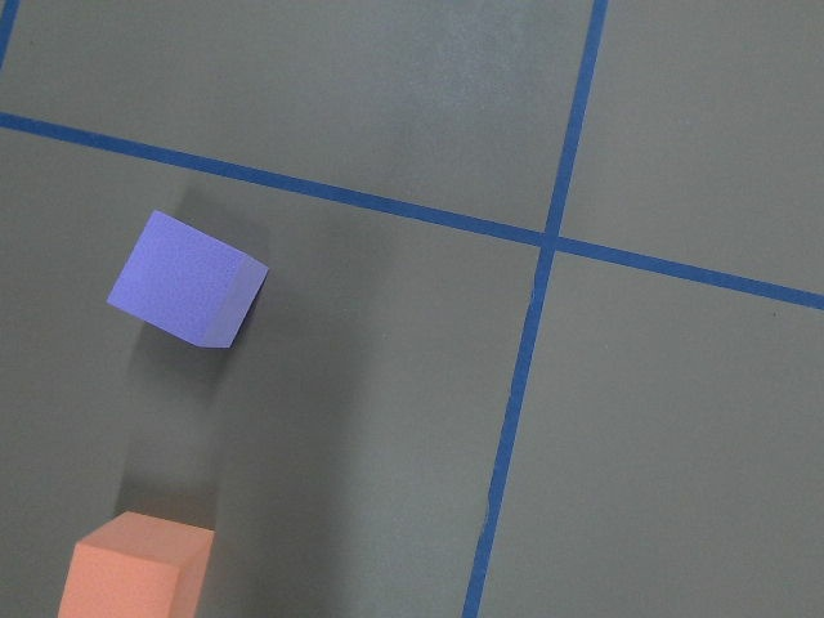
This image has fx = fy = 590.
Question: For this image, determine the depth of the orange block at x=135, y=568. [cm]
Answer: 33

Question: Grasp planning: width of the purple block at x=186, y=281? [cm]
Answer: 8

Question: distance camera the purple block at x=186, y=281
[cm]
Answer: 35

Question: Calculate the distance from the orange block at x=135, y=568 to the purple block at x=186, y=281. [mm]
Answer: 164

